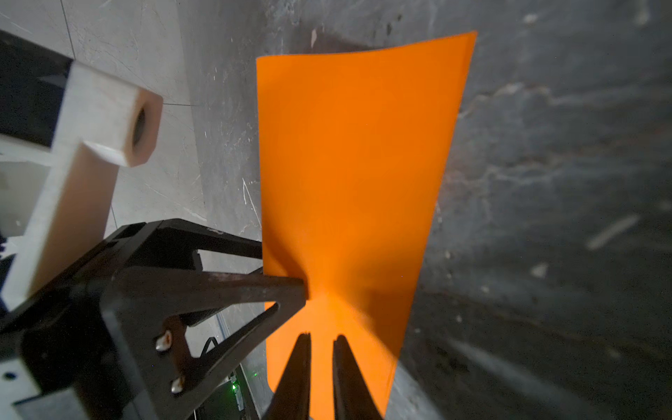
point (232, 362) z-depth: 0.111 meters
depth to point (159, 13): 0.489 meters
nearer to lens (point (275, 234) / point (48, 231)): point (48, 231)
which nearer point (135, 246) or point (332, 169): point (332, 169)
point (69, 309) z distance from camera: 0.082 meters
